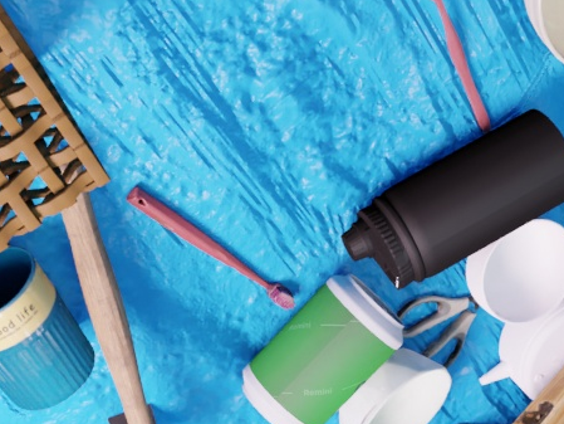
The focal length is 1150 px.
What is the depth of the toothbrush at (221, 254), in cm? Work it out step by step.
Edges: (129, 191), (294, 305)
True size parallel to the image plane ≈ 16.9 cm
Size in pixels = √((294 − 129)² + (305 − 191)²) = 201 px
Depth = focal length × true size / size in pixels = 1150 × 16.9 / 201 = 96.7 cm
